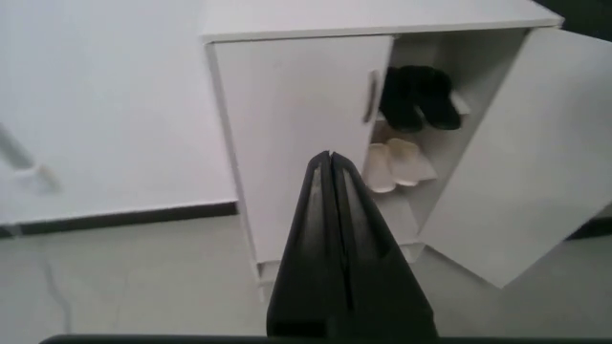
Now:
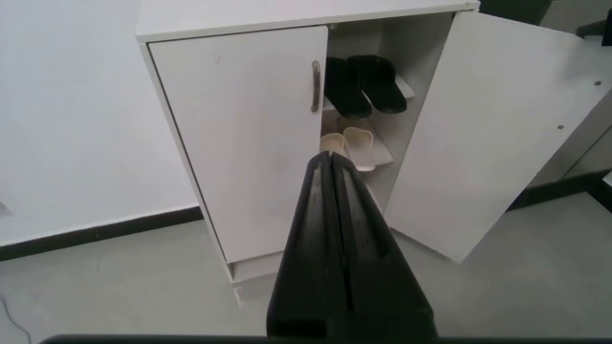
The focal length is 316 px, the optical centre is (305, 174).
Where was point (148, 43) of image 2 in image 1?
[213, 43]
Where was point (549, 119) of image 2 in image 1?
out of view
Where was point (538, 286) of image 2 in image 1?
[586, 329]
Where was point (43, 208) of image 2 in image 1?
[91, 189]
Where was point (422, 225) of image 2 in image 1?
[461, 248]
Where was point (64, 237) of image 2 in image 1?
[106, 218]
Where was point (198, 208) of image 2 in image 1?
[235, 204]
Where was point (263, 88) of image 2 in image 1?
[318, 94]
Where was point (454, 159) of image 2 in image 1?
[508, 183]
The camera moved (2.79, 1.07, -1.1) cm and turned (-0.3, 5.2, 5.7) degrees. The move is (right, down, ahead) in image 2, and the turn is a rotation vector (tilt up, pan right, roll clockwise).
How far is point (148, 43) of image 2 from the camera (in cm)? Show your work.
Match in image 1: (213, 43)
Lens distortion: small
With the camera's turn undone = (213, 43) rotated by (0.3, -5.2, -5.7) degrees = (167, 48)
Disparity in x = 167 - 148 = 19 px
Pixels from centre = 167 - 305 = -138 px
Depth = (focal length · move right - pixels from centre · move ahead) / disparity = (316 · 2.79 - (-138) · (-1.1)) / 19 = (881.64 - 151.8) / 19 = 729.84 / 19 = 38.4 cm
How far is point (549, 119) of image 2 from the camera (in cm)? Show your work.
Match in image 1: out of view, so can't triangulate
Depth by eye ≈ 55.1 cm
